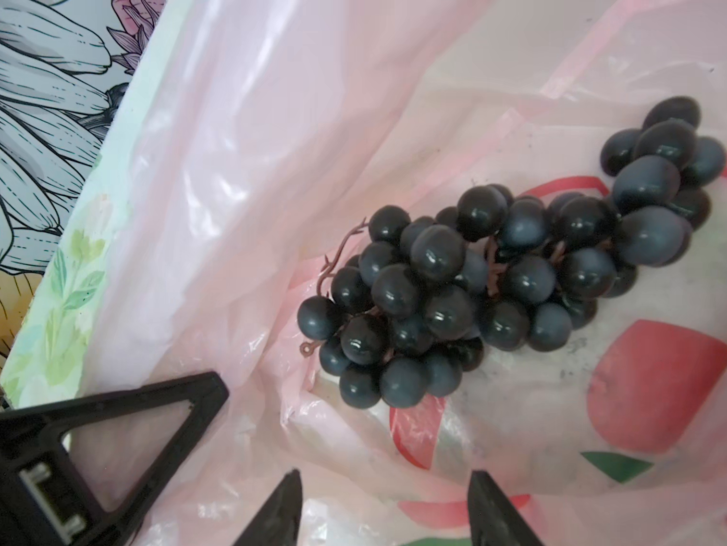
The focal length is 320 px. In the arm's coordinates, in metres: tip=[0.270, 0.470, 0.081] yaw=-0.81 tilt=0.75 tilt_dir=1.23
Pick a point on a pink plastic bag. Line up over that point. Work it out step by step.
Pink plastic bag: at (665, 441)
Spot straight below the gripper: (435, 444)
Gap right in the image: about 0.090 m
Gap up in the image: about 0.006 m
Image right, in the arm's axes = (cos(yaw), sin(yaw)) = (cos(-0.81), sin(-0.81)) = (0.689, -0.724)
Image up, in the arm's axes = (-sin(yaw), cos(yaw)) = (0.724, 0.689)
Move = gap right * image right + gap up * image up = 0.090 * (0.689, -0.724) + 0.006 * (0.724, 0.689) = (0.066, -0.061) m
Target = tip + move = (0.270, 0.470) + (0.066, -0.061) = (0.336, 0.409) m
Distance to move = sqrt(0.066^2 + (-0.061)^2) = 0.090 m
Lined up already (within 0.02 m)? 0.090 >= 0.02, so no
